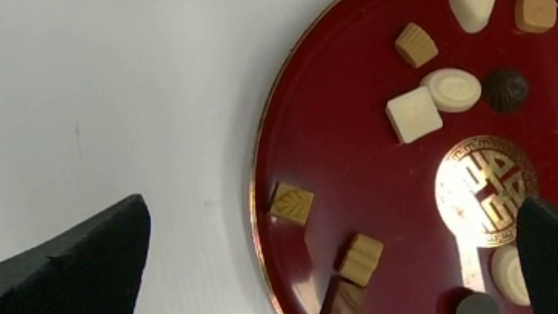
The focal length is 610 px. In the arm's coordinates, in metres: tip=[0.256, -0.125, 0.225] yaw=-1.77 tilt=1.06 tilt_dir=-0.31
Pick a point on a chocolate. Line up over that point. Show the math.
Chocolate: at (506, 86)
Where the gripper would land: (265, 231)
Error right in the picture ~ 0.148 m
Error up in the picture ~ 0.091 m
Picture right, in the arm's axes = (cos(yaw), sin(yaw)) = (cos(-1.77), sin(-1.77)) = (-0.198, -0.980)
Picture up, in the arm's axes = (-sin(yaw), cos(yaw)) = (0.980, -0.198)
Move = error right * picture right + error up * picture up = 0.148 * (-0.198, -0.980) + 0.091 * (0.980, -0.198) = (0.060, -0.163) m
Target = tip + move = (0.256, -0.125) + (0.060, -0.163) = (0.316, -0.288) m
Distance to move = sqrt(0.060**2 + (-0.163)**2) = 0.174 m
Lined up already (within 0.02 m)? 0.174 >= 0.02, so no
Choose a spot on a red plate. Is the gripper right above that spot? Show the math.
Red plate: at (329, 143)
Where the gripper would land: (265, 231)
Error right in the picture ~ 0.037 m
Error up in the picture ~ 0.052 m
Picture right, in the arm's axes = (cos(yaw), sin(yaw)) = (cos(-1.77), sin(-1.77)) = (-0.198, -0.980)
Picture up, in the arm's axes = (-sin(yaw), cos(yaw)) = (0.980, -0.198)
Move = error right * picture right + error up * picture up = 0.037 * (-0.198, -0.980) + 0.052 * (0.980, -0.198) = (0.044, -0.047) m
Target = tip + move = (0.256, -0.125) + (0.044, -0.047) = (0.300, -0.172) m
Distance to move = sqrt(0.044**2 + (-0.047)**2) = 0.064 m
Lined up (within 0.02 m)? 0.064 >= 0.02, so no
